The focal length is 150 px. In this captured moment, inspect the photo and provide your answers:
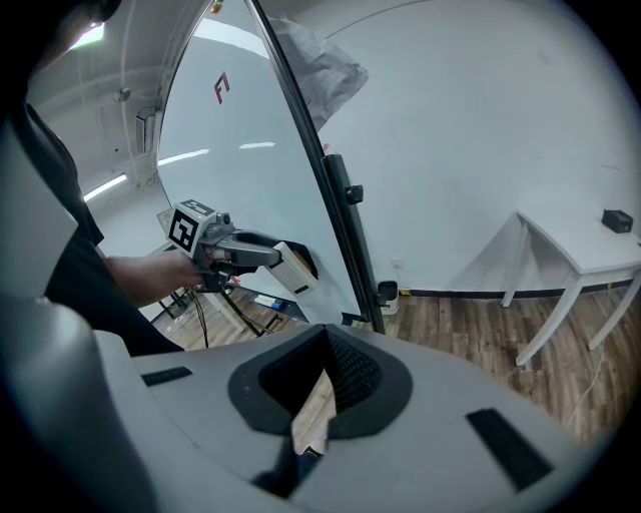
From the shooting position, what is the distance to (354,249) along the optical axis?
8.96 inches

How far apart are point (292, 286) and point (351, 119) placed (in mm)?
1037

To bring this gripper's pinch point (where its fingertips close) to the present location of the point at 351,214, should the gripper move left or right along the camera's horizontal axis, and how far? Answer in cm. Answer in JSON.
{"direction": "right", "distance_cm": 4.6}

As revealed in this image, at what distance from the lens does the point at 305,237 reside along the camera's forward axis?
28.1cm

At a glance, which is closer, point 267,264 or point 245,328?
point 267,264

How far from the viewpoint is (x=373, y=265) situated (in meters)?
1.247

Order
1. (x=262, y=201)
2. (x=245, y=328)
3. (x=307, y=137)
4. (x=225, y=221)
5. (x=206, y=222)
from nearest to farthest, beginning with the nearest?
(x=307, y=137)
(x=206, y=222)
(x=225, y=221)
(x=262, y=201)
(x=245, y=328)

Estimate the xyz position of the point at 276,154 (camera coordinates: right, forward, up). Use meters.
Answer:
(-0.074, 0.214, 0.159)

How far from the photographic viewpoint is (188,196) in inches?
19.31

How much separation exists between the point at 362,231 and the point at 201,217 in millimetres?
245

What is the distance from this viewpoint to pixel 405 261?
1088 millimetres

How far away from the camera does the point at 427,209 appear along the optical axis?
830 millimetres

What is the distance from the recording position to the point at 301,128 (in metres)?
0.171

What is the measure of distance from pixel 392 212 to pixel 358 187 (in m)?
0.894

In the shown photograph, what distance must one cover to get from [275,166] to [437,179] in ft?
3.068

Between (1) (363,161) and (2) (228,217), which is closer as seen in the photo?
(2) (228,217)

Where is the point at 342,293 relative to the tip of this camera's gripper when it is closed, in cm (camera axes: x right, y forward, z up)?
(4.8, 20.6, -3.2)

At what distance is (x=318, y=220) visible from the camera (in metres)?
0.246

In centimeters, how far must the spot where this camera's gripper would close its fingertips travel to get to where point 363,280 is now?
16.6

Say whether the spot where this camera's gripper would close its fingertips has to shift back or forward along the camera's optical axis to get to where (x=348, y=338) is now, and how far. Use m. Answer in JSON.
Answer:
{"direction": "back", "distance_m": 0.021}

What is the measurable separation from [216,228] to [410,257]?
1.183m

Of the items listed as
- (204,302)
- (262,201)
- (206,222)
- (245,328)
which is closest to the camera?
(206,222)

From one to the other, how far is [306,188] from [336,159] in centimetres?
6.8

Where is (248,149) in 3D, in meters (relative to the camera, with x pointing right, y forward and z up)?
(-0.137, 0.232, 0.191)

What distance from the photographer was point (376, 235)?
1101 millimetres

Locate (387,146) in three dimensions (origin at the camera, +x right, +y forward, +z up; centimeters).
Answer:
(38.2, 75.1, 63.3)

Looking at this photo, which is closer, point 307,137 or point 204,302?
point 307,137
